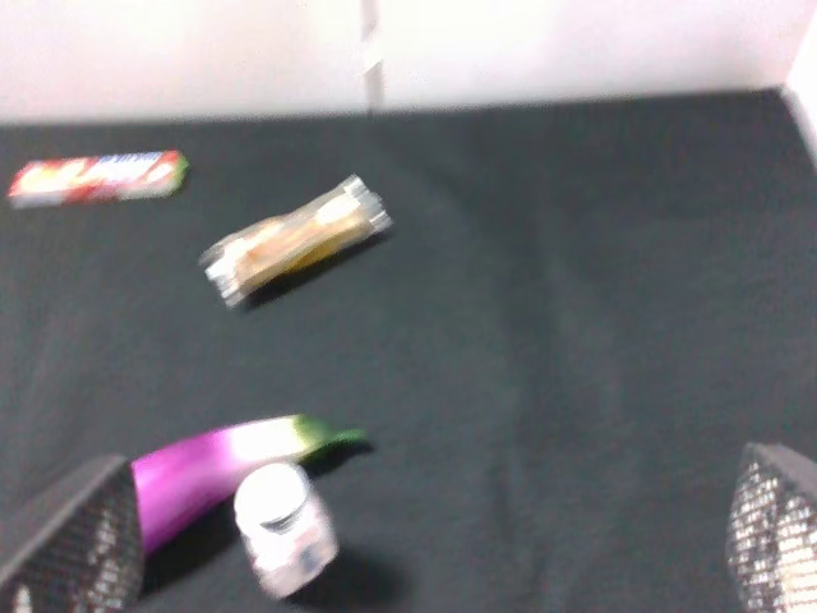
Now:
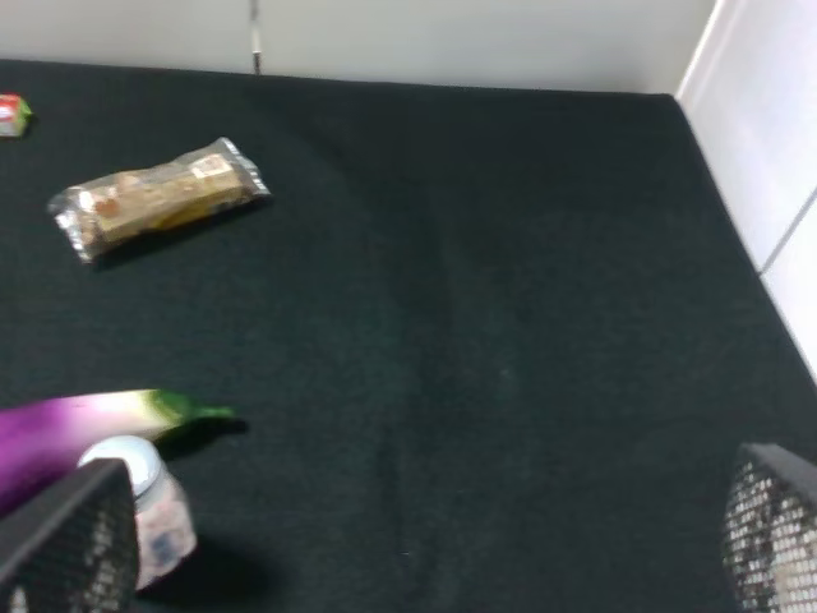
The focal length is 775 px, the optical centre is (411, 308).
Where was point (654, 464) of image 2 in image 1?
hidden
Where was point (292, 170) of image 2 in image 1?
[405, 203]
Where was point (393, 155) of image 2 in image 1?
[498, 179]
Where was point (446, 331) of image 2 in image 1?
[550, 349]
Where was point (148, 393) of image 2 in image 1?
[291, 421]
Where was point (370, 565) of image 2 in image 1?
[486, 570]
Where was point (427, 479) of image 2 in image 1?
[535, 491]
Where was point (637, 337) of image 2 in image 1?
[743, 345]
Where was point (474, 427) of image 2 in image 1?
[579, 441]
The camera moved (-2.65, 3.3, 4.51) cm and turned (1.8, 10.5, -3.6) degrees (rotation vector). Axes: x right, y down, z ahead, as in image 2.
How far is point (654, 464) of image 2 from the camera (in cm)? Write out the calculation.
Same point in image 1: hidden, so can't triangulate
Depth ≈ 44.0 cm
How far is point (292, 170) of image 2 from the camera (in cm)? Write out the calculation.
Same point in image 1: (405, 203)
Lens distortion: small
With the camera's turn undone = (405, 203) rotated by (-1.8, -10.5, 3.6) degrees = (268, 221)
Shift in y = 221 − 170 = 51 px
Pixels from centre = 221 − 308 = -87 px
Depth = (focal length × move down − pixels from centre × move ahead) / shift = (775 × 3.3 − (-87) × 4.51) / 51 = (2557.5 − (-392.37)) / 51 = 2949.87 / 51 = 57.8 cm
